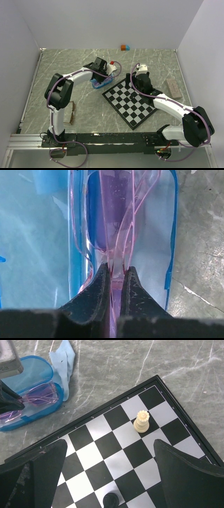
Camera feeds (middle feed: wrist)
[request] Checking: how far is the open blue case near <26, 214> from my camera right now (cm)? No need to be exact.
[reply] about 18 cm
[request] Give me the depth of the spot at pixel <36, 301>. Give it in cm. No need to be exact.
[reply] about 21 cm
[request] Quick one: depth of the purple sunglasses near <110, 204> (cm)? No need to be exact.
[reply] about 14 cm
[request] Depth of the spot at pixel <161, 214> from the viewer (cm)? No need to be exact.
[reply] about 15 cm
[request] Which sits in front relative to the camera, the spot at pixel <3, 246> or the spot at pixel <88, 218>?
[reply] the spot at pixel <88, 218>
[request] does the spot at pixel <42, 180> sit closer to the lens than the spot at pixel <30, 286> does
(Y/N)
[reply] Y
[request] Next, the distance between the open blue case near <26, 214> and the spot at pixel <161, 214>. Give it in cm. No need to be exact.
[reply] about 10 cm
